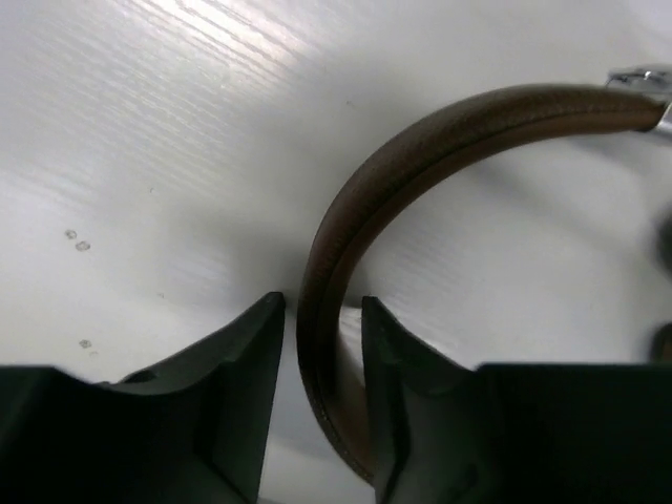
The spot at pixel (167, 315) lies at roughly 5.8 inches from the camera.
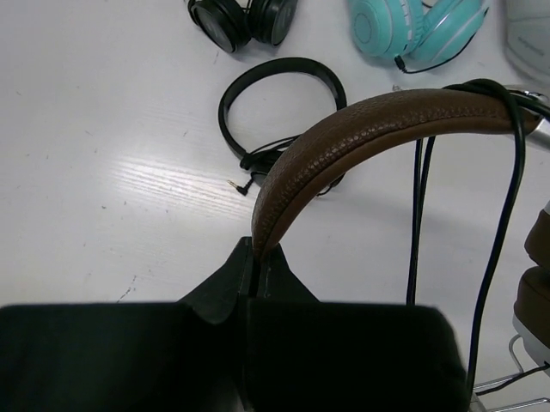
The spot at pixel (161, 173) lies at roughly 16.0 inches from the camera.
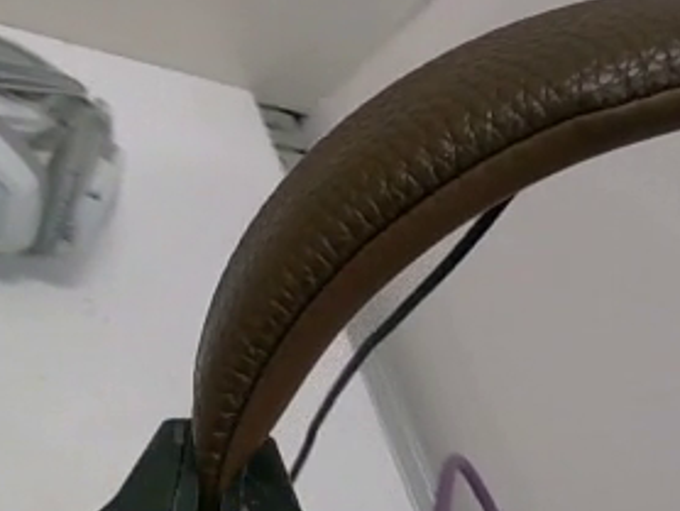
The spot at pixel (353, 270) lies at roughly 4.2 inches from the camera.
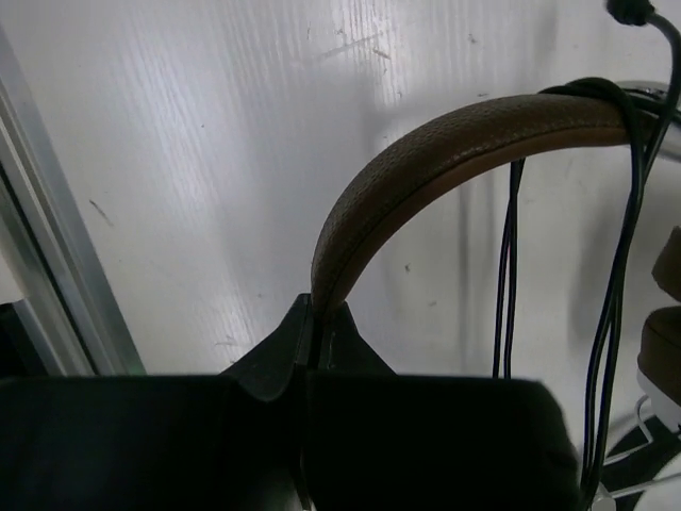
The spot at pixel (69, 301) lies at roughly 9.4 inches from the camera.
